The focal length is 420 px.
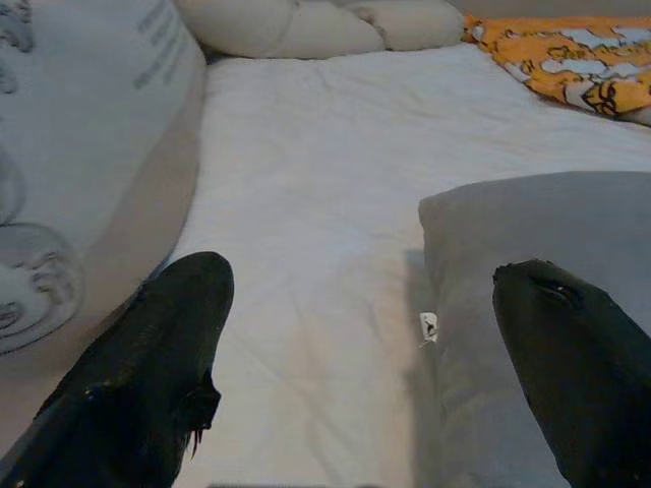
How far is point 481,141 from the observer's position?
64.1 cm

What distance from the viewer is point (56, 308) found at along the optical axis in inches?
9.44

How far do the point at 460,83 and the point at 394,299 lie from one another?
2.114ft

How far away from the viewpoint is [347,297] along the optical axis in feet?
1.231

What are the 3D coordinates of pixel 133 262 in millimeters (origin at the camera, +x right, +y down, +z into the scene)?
(-160, 14, 338)

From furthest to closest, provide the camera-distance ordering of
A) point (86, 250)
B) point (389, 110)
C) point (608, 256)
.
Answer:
point (389, 110)
point (86, 250)
point (608, 256)

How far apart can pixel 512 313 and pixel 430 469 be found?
211mm

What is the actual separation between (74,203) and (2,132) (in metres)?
0.057

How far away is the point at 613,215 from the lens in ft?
0.834

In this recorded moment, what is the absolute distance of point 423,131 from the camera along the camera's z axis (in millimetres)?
670

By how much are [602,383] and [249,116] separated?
716 millimetres

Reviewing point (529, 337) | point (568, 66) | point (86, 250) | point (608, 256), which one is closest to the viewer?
point (529, 337)

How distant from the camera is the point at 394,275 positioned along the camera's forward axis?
400mm

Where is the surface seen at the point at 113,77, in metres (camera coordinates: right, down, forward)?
(-0.212, -0.164, 0.402)

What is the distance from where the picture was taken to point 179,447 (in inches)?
2.83

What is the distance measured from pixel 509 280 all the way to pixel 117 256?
0.300 metres

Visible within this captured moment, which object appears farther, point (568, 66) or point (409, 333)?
point (568, 66)

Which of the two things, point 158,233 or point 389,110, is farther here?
point 389,110

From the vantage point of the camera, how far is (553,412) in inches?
3.00

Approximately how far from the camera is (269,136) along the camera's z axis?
64.6 centimetres

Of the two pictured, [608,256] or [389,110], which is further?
[389,110]

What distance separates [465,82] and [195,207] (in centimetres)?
63.5

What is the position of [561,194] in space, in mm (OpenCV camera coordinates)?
(155, -34, 278)
